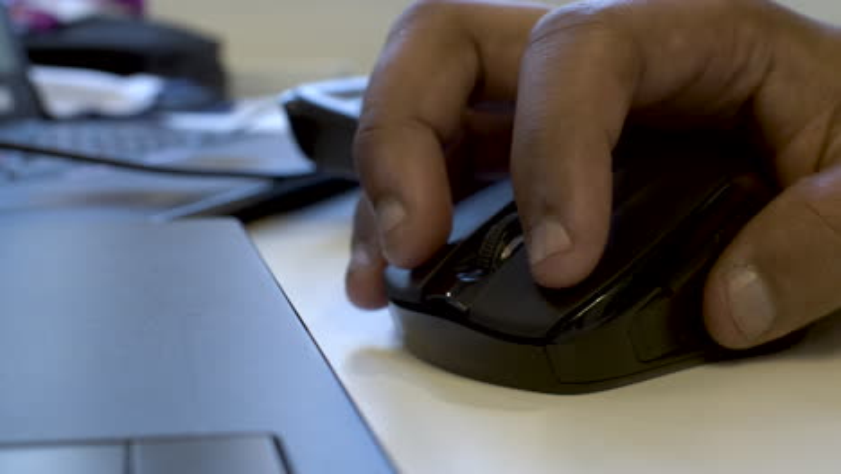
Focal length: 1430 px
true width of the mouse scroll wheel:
0.7 cm.
